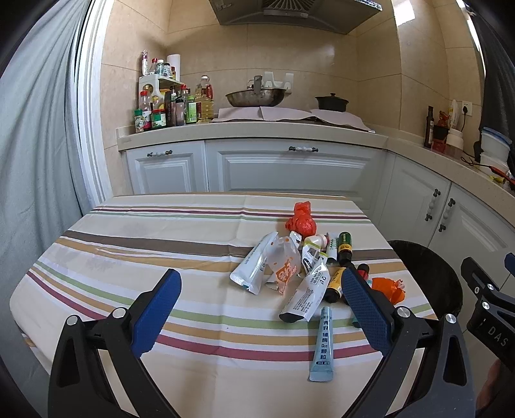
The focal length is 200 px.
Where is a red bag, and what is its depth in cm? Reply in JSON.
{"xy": [301, 222], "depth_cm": 33.0}
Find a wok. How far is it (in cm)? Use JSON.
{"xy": [256, 96], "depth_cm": 79.3}
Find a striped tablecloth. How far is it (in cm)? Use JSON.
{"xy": [129, 244], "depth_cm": 31.5}
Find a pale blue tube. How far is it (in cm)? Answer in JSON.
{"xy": [323, 344], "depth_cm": 16.3}
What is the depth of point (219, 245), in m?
0.329
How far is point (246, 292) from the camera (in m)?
0.241
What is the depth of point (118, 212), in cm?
43.0
